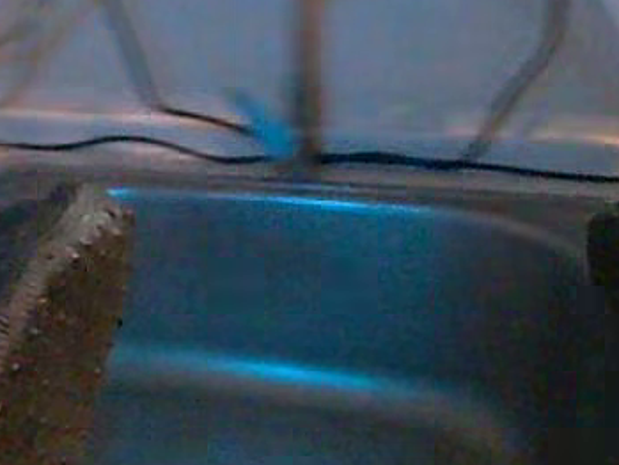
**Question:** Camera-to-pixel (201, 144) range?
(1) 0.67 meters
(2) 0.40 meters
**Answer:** 1

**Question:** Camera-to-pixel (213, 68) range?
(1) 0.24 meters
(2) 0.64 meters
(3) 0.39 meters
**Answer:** 2

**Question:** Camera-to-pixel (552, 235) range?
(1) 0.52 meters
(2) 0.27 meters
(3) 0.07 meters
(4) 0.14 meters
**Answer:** 1

